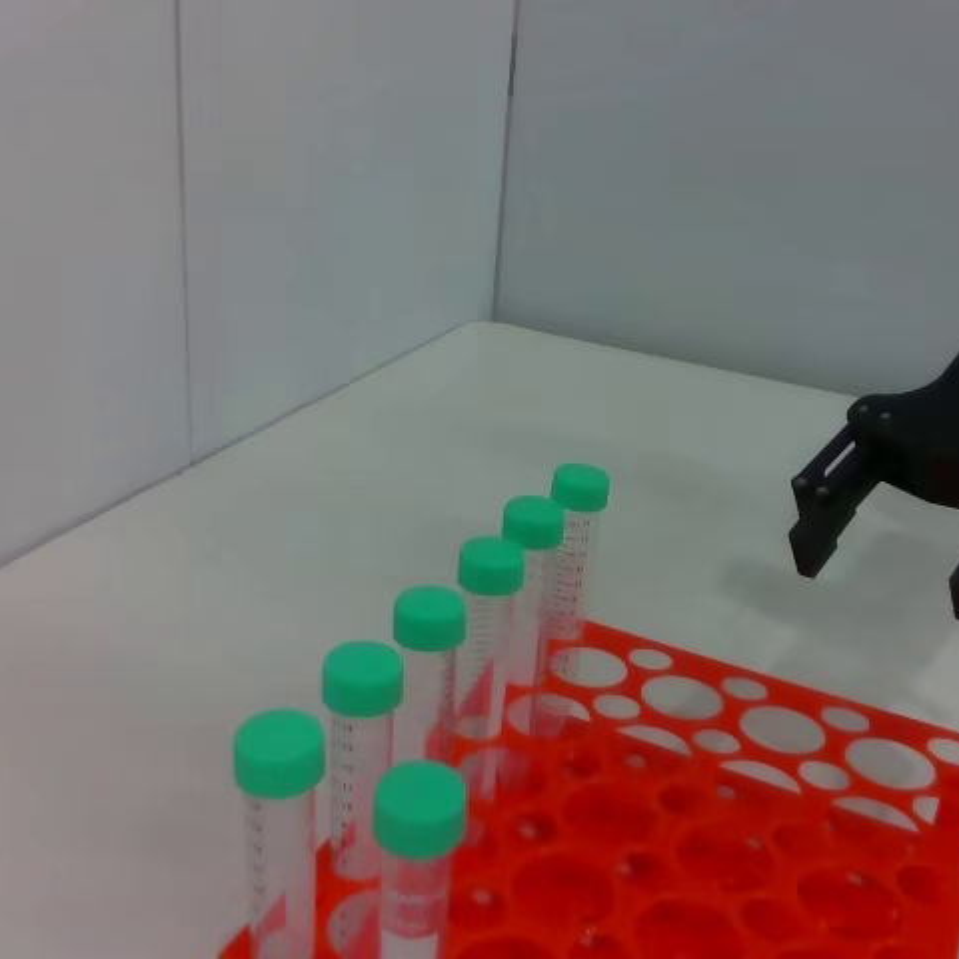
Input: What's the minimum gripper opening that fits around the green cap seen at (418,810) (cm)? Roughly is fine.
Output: 2 cm
